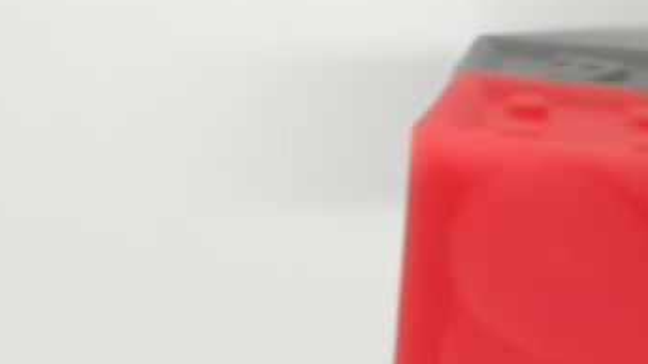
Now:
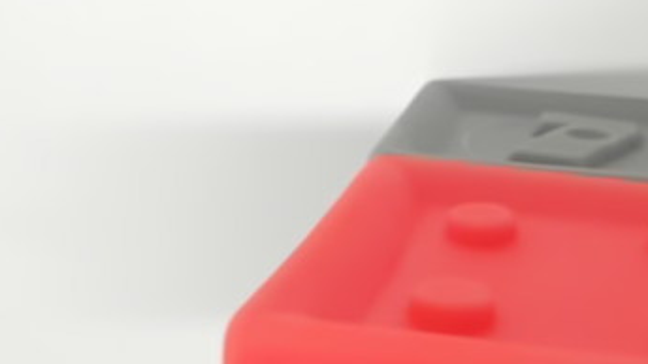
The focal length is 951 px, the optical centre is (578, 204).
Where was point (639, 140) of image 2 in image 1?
[625, 73]
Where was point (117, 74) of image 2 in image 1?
[260, 31]
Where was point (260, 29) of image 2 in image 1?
out of view
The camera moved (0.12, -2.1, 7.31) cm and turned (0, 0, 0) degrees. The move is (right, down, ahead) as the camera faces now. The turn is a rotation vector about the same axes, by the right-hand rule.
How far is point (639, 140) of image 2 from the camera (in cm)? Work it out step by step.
Same point in image 1: (625, 73)
Lens distortion: small
Without the rotation = (625, 73) rotated by (0, 0, 0) degrees = (625, 73)
Shift in y = 73 - 140 = -67 px
Pixels from centre = 73 - 204 = -131 px
Depth = (focal length × move down - pixels from centre × move ahead) / shift = (951 × (-2.1) - (-131) × 7.31) / (-67) = (-1997.1 - (-957.61)) / (-67) = -1039.49 / (-67) = 15.5 cm
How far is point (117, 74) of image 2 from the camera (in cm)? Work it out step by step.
Same point in image 1: (260, 31)
Lens distortion: small
Without the rotation = (260, 31) rotated by (0, 0, 0) degrees = (260, 31)
Shift in x = 260 - 117 = 143 px
Pixels from centre = 260 - 578 = -318 px
Depth = (focal length × move right - pixels from centre × move ahead) / shift = (951 × 0.12 - (-318) × 7.31) / 143 = (114.12 - (-2324.58)) / 143 = 2438.7 / 143 = 17.1 cm
